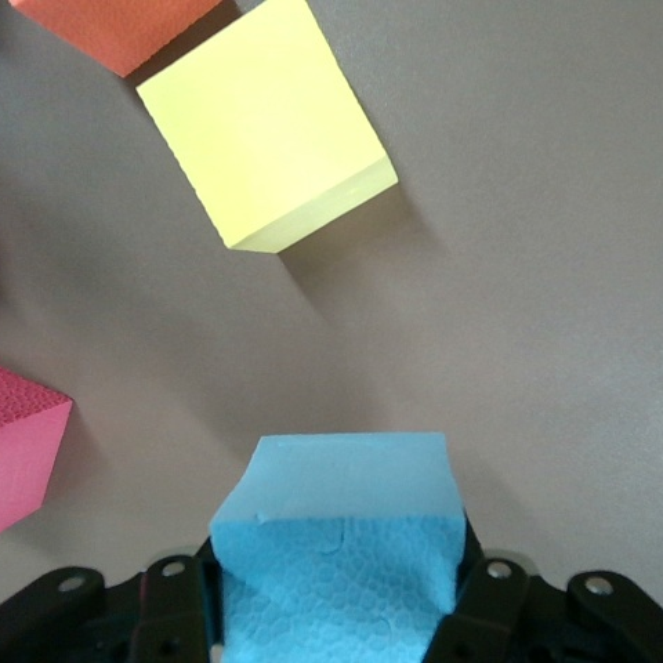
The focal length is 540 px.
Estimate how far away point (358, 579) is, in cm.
11.6
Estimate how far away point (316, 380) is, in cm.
24.2
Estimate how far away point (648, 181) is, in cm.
21.8
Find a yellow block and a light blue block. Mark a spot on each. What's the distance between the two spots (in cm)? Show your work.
Yellow block: at (260, 118), depth ~ 17.0 cm
Light blue block: at (337, 532), depth ~ 11.5 cm
Gap across the image ~ 11.6 cm
Depth gap = 17.0 - 11.5 = 5.5 cm
Total distance = sqrt(gap across the image**2 + depth gap**2) = sqrt(11.6**2 + 5.5**2) = 12.8 cm
